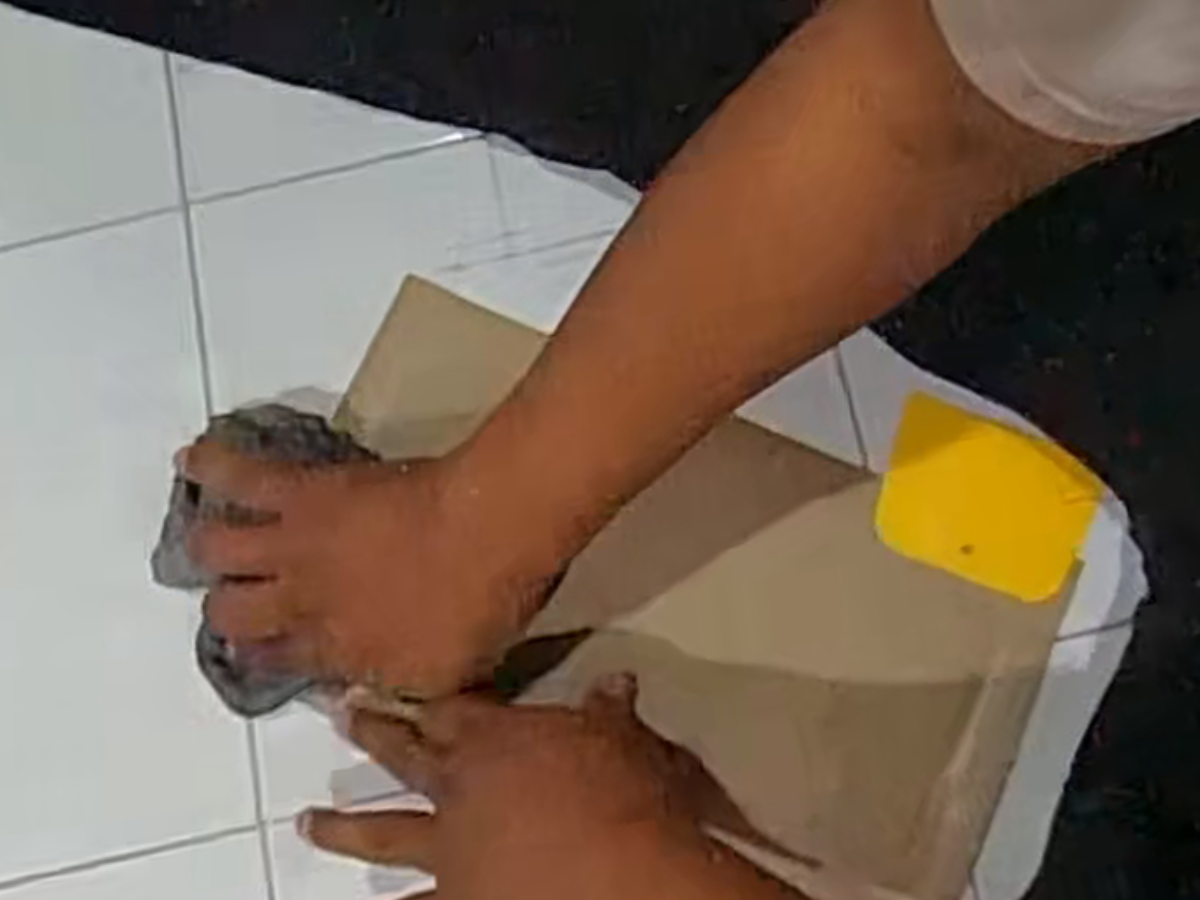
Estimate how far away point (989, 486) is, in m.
0.596
